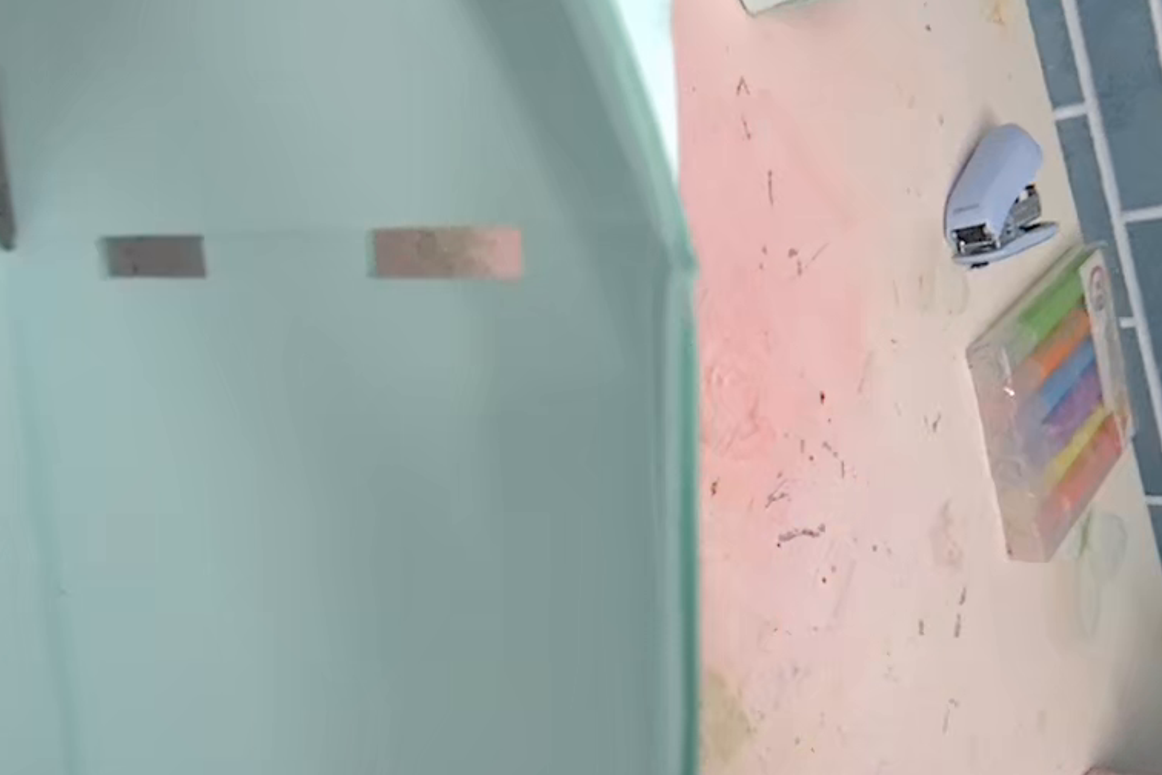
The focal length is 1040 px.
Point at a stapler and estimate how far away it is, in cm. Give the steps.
Location: (1001, 226)
Edge pixels: (985, 134), (1004, 258)
Apparent span = √((1004 - 985)² + (258 - 134)²) = 125 px
Actual span ≈ 5.2 cm
Depth = focal length × actual span / apparent span = 1040 × 5.2 / 125 = 43.3 cm
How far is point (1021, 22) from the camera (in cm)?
50.8
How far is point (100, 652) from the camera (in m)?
0.156
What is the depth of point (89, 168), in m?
0.139
